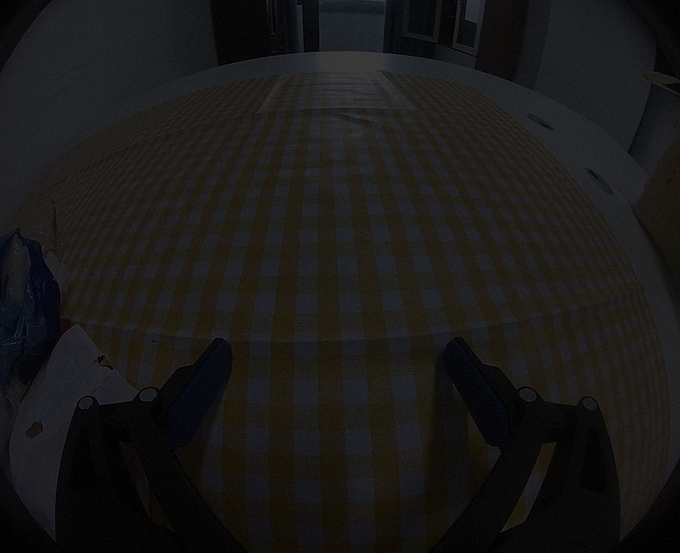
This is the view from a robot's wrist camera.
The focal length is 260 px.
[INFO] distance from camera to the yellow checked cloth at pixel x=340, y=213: 6.9 inches
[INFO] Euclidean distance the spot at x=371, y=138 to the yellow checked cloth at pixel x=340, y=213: 4.7 inches
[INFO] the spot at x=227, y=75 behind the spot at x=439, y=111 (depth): 7.4 inches
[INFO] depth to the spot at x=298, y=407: 4.2 inches
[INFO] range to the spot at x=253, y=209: 7.0 inches
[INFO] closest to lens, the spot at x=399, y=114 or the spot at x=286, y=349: The spot at x=286, y=349
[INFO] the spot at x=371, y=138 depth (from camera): 9.4 inches
